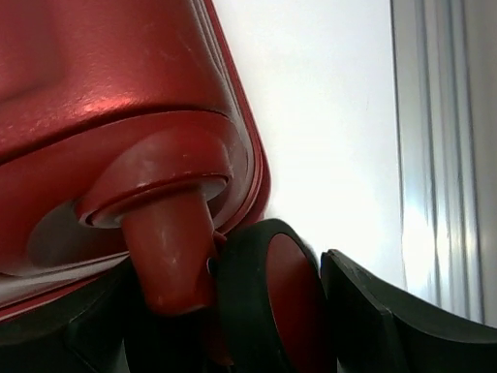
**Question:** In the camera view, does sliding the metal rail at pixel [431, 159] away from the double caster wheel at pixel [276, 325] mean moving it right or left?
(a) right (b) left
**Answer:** a

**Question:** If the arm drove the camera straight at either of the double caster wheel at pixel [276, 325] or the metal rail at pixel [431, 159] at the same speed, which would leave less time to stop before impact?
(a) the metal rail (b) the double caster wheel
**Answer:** b

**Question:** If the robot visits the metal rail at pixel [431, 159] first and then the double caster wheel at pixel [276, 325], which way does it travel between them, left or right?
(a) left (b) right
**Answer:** a

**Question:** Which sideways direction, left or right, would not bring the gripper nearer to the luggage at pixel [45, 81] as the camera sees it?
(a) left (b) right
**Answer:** b

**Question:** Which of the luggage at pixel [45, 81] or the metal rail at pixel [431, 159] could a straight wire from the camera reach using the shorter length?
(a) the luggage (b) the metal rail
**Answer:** a

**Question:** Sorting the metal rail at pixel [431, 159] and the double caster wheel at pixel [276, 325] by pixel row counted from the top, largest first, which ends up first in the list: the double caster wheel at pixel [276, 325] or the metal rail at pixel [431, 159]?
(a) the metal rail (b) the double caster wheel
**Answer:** b

